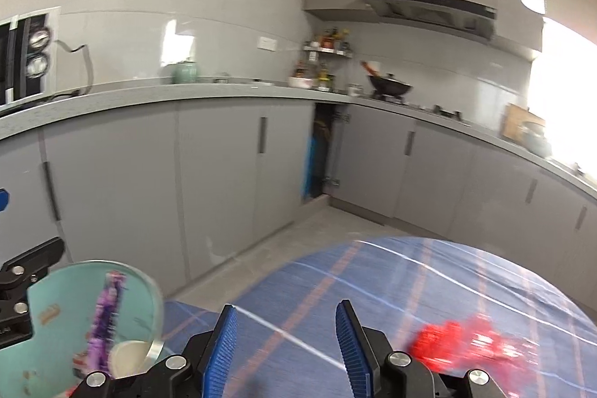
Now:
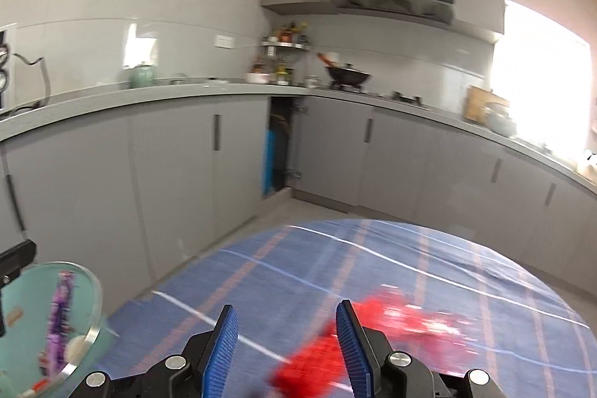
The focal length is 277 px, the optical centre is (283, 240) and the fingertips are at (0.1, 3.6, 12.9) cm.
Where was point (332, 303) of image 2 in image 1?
[409, 324]
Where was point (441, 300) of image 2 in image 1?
[499, 323]
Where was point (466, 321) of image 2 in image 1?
[529, 345]
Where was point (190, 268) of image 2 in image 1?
[265, 281]
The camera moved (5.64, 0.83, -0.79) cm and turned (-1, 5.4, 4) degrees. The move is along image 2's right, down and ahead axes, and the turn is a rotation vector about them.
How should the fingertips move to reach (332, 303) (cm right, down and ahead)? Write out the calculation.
Match in image 1: (409, 324)
Lens distortion: too large to triangulate
Estimated depth: about 25.4 cm
Right of the camera: about 4.6 cm
Down from the camera: about 6.0 cm
Offset = (right, down, depth) - fingertips = (4.6, 6.0, 25.4) - (0.1, 3.6, 12.9) = (4.5, 2.4, 12.5) cm
Would closing now pinch that exact spot? no
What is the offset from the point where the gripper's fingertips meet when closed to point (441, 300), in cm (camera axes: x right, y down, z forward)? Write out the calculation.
Match in image 1: (499, 323)
Lens distortion: too large to triangulate
Estimated depth: about 26.8 cm
Right of the camera: about 17.6 cm
Down from the camera: about 6.7 cm
Offset = (right, down, depth) - fingertips = (17.6, 6.7, 26.8) - (0.1, 3.6, 12.9) = (17.5, 3.1, 13.9) cm
Would closing now pinch that exact spot? no
